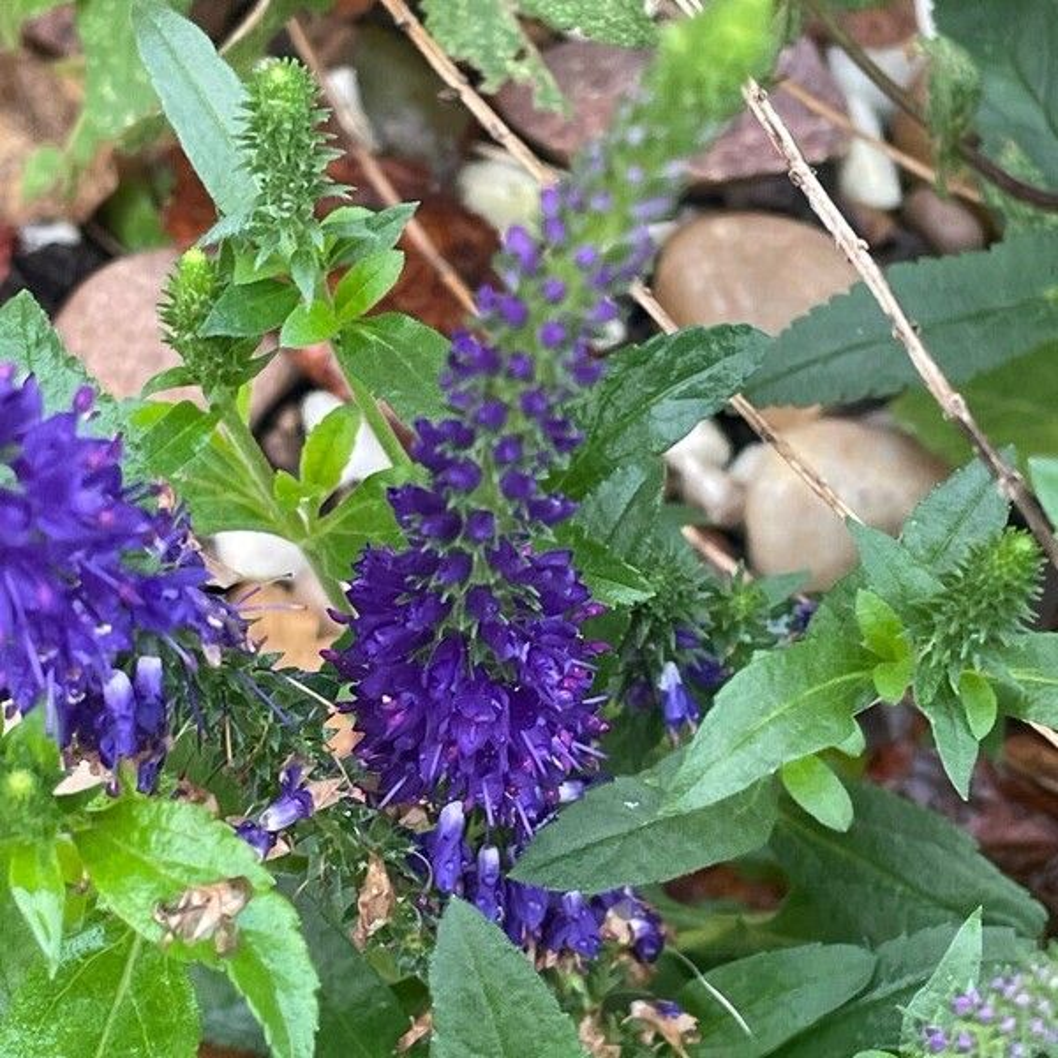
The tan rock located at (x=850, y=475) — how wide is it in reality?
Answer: around 1.5 inches
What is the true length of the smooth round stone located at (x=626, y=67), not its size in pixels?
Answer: around 2.9 inches
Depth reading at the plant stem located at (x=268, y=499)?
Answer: around 14.4 inches
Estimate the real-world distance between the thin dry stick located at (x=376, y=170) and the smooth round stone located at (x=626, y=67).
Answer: around 2.4 inches
